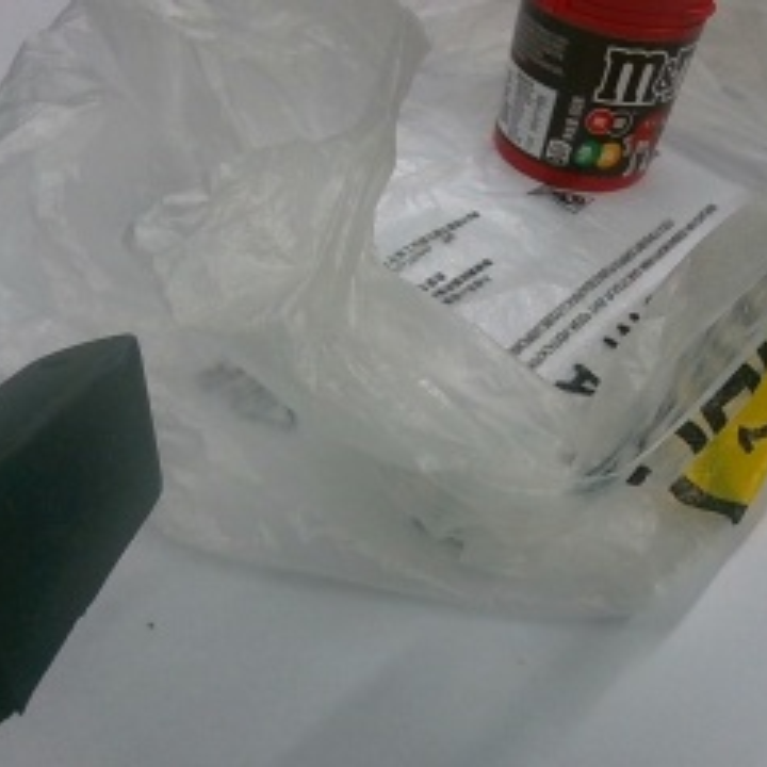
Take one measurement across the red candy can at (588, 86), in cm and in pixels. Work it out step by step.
Real span ≈ 5.9 cm
Edges: (509, 71), (672, 102)
Span in the image = √((672 − 509)² + (102 − 71)²) = 166 px
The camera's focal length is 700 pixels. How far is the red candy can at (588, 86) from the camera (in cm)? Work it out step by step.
Distance from the camera = focal length × real span / span in the image = 700 × 5.9 / 166 = 24.9 cm
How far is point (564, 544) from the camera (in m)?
0.144
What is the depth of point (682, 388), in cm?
14.0
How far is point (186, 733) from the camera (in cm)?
12.7
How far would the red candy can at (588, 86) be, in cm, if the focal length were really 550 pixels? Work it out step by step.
Distance from the camera = focal length × real span / span in the image = 550 × 5.9 / 166 = 19.5 cm
